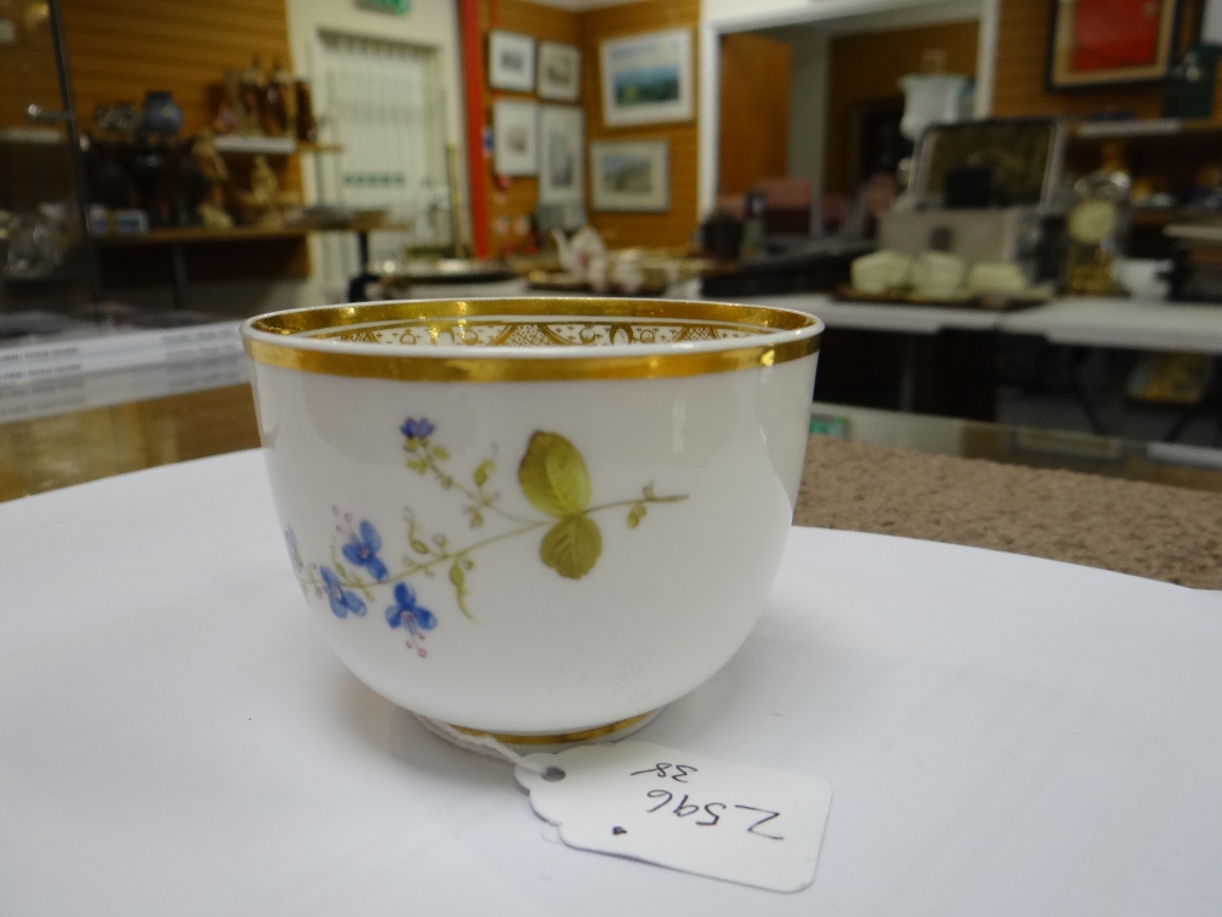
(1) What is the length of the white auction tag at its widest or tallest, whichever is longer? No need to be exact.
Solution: 4 centimetres
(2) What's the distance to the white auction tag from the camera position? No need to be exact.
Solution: 17 centimetres
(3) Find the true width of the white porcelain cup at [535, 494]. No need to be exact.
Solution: 7 centimetres
